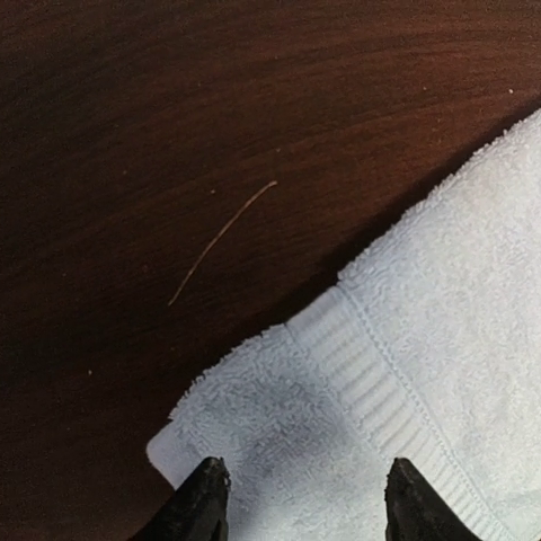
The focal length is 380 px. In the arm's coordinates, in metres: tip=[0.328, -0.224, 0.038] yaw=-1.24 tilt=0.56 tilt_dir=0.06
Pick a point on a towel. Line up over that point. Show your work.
Towel: at (478, 349)
Spot straight below the gripper: (293, 451)
Gap right in the picture ≈ 0.068 m
Gap up in the picture ≈ 0.033 m
Picture right, in the arm's axes = (cos(yaw), sin(yaw)) = (cos(-1.24), sin(-1.24)) = (0.325, -0.946)
Picture up, in the arm's axes = (-sin(yaw), cos(yaw)) = (0.946, 0.325)
Move = gap right * picture right + gap up * picture up = 0.068 * (0.325, -0.946) + 0.033 * (0.946, 0.325) = (0.053, -0.054) m
New position = tip + move = (0.328, -0.224) + (0.053, -0.054) = (0.381, -0.278) m
Distance to move = sqrt(0.053^2 + (-0.054)^2) = 0.076 m
Lined up already (within 0.02 m)? 0.076 >= 0.02, so no
